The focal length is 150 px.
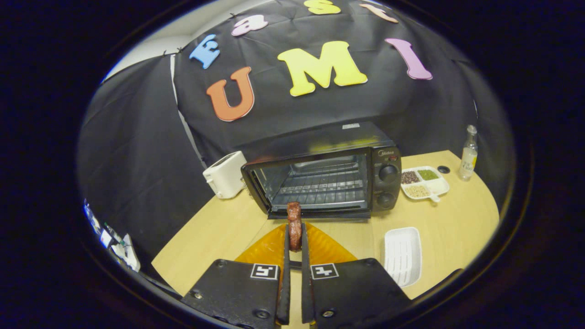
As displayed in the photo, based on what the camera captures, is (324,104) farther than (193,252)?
Yes

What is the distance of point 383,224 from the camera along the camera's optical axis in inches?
10.61

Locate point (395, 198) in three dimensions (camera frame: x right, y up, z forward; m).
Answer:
(0.207, -0.078, 0.251)

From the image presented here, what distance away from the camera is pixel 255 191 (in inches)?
13.80

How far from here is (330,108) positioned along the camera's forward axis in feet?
1.910

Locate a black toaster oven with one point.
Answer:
[327,178]

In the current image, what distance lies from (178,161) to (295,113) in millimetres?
780

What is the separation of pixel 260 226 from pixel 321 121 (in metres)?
0.530

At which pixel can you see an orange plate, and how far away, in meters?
(269, 249), 0.088 meters

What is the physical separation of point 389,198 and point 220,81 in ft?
3.214

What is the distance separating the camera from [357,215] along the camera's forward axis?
0.300 meters

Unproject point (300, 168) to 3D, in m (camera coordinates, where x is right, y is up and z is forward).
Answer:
(0.012, -0.010, 0.548)

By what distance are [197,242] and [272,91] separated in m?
0.798

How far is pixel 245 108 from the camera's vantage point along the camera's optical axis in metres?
0.668

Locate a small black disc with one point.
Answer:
[443,169]

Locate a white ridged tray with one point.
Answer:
(402,256)

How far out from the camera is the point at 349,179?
0.420 metres

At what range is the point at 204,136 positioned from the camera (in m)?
0.823

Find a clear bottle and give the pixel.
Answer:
(468, 155)

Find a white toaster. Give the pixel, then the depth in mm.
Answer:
[225,175], 559 mm

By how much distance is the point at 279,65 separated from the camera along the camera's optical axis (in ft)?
1.794

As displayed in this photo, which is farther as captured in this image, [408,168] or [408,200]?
[408,168]

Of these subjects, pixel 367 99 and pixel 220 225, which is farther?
pixel 367 99
